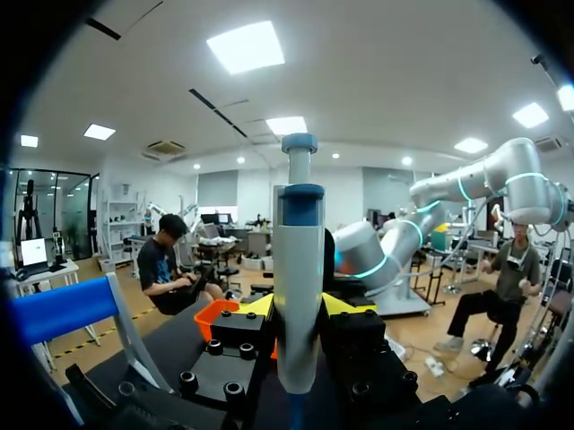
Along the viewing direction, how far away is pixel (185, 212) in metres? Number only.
3.00
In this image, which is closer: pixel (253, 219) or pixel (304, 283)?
pixel (304, 283)
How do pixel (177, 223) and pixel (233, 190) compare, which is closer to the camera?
pixel (177, 223)
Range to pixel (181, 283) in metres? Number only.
1.23
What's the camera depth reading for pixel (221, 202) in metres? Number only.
5.67
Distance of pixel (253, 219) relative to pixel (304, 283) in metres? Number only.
5.56
